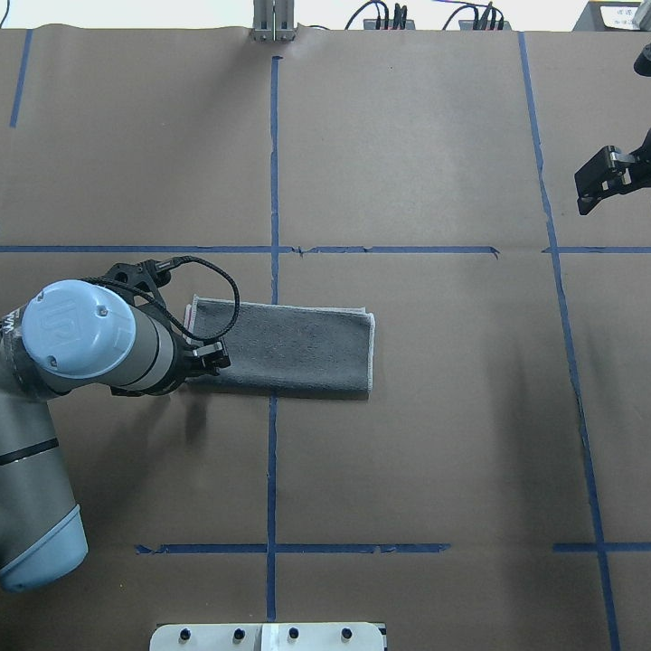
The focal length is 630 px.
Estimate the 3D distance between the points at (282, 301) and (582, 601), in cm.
51.6
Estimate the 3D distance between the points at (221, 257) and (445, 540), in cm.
47.2
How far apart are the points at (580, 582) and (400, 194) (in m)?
0.56
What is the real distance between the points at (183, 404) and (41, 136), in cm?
47.8
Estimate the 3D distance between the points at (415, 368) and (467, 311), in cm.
11.2
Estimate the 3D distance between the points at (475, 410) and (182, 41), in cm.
73.7
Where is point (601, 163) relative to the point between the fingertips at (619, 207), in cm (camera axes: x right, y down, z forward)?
-6.5, -2.9, -8.9
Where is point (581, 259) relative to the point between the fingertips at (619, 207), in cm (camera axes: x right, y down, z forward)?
2.5, 4.6, 15.1
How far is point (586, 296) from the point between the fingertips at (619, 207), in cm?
16.4
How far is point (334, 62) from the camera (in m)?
1.02
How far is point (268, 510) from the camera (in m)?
0.77
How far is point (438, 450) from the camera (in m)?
0.80
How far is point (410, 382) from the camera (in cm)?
82.9
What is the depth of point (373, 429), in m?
0.81
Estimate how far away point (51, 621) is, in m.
0.73
